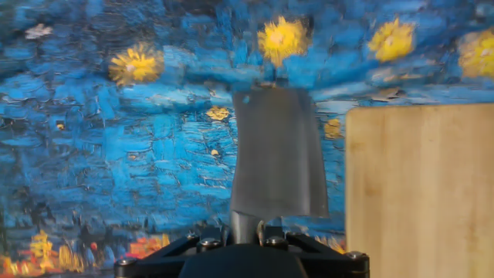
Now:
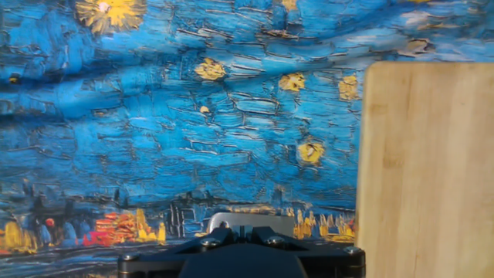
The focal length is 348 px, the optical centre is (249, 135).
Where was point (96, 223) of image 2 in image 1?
[130, 246]
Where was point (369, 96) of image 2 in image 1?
[349, 137]
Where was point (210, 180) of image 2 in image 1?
[221, 210]
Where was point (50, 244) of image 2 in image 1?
[94, 264]
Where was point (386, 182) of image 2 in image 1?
[368, 208]
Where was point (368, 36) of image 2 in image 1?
[346, 87]
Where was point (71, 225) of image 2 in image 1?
[110, 248]
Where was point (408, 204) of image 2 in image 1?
[389, 226]
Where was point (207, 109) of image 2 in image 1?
[216, 152]
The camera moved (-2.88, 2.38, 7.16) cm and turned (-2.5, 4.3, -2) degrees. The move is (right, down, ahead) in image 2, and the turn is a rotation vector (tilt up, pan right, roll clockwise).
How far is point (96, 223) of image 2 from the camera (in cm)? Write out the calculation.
In image 1: (130, 246)
Lens distortion: small
Corrected for the turn = (130, 246) rotated by (2.5, -4.3, 2) degrees = (98, 228)
Shift in y = 228 - 223 = 5 px, too small to triangulate
Estimated depth ≈ 34.8 cm
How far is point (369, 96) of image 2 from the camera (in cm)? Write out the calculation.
In image 1: (349, 137)
Lens distortion: small
Corrected for the turn = (349, 137) rotated by (2.5, -4.3, 2) degrees = (321, 125)
Shift in x = 321 - 369 = -48 px
Pixels from centre = 321 - 249 = 72 px
Depth = (focal length × move right - pixels from centre × move ahead) / shift = (348 × (-2.88) - 72 × 7.16) / (-48) = (-1002.24 - 515.52) / (-48) = -1517.76 / (-48) = 31.6 cm
